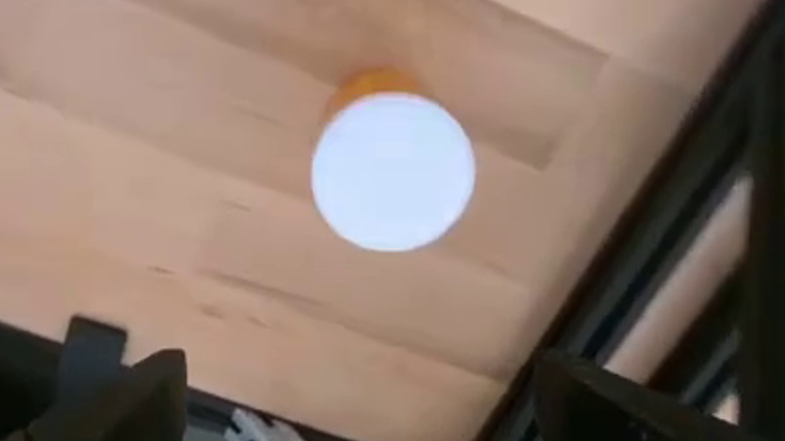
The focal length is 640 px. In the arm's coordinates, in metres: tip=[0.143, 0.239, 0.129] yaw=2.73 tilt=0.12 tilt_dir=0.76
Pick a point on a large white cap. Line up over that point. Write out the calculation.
Large white cap: at (394, 158)
Spot straight below the gripper: (361, 207)
Gap right in the picture ≈ 0.008 m
Gap up in the picture ≈ 0.013 m
Picture right, in the arm's axes = (cos(yaw), sin(yaw)) = (cos(2.73), sin(2.73)) = (-0.916, 0.400)
Picture up, in the arm's axes = (-sin(yaw), cos(yaw)) = (-0.400, -0.916)
Move = gap right × picture right + gap up × picture up = 0.008 × (-0.916, 0.400) + 0.013 × (-0.400, -0.916) = (-0.013, -0.009) m
Goal = tip + move = (0.143, 0.239) + (-0.013, -0.009) = (0.130, 0.230) m
Distance to move = √((-0.013)² + (-0.009)²) = 0.016 m
Lined up before moving (within 0.02 m)? 0.016 < 0.02, so yes
